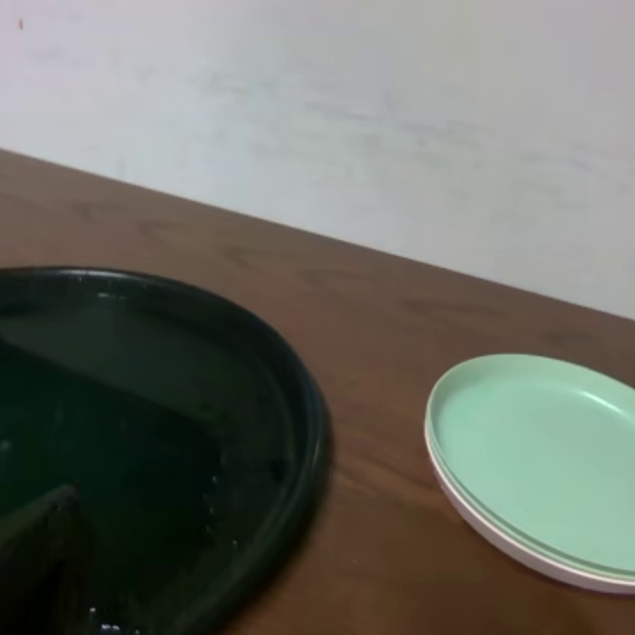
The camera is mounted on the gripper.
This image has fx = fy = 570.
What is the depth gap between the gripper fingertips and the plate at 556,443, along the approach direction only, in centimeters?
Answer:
24.4 cm.
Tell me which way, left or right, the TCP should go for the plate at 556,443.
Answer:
Right.
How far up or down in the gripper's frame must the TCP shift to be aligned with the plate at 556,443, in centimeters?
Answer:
Down 16.8 cm.
